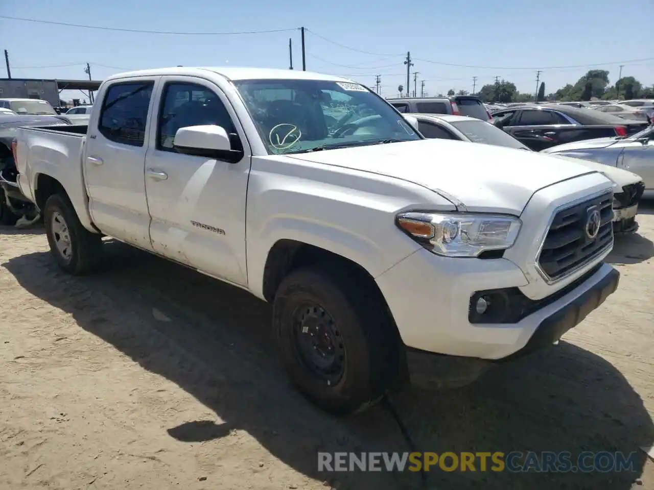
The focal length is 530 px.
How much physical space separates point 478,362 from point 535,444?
662mm

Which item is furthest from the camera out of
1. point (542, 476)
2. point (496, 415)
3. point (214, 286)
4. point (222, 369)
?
point (214, 286)

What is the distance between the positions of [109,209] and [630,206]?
218 inches

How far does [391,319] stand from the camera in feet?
9.11

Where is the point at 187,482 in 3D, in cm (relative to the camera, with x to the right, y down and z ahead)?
(-68, 117, 262)

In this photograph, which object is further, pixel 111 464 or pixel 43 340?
pixel 43 340

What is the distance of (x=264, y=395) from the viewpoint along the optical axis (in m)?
3.35

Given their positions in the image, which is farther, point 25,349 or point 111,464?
point 25,349

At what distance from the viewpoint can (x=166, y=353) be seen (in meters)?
3.92

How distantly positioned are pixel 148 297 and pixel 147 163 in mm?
1512

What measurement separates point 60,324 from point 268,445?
2.50m

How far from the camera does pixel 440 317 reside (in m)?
2.42

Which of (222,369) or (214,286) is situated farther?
(214,286)

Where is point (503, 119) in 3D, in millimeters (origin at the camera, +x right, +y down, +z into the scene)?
(4368, -3113, 13273)

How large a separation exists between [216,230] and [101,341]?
147cm

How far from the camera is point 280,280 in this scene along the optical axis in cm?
333

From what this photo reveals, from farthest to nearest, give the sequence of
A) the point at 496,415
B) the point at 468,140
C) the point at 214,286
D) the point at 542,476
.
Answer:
the point at 468,140, the point at 214,286, the point at 496,415, the point at 542,476

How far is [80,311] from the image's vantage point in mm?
4703

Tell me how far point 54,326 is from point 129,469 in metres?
2.16

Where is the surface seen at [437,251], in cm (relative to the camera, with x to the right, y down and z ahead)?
(50, 3, 243)

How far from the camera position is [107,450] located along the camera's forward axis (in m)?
2.86

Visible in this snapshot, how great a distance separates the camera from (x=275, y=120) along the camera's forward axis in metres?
3.46

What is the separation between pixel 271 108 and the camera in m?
3.53
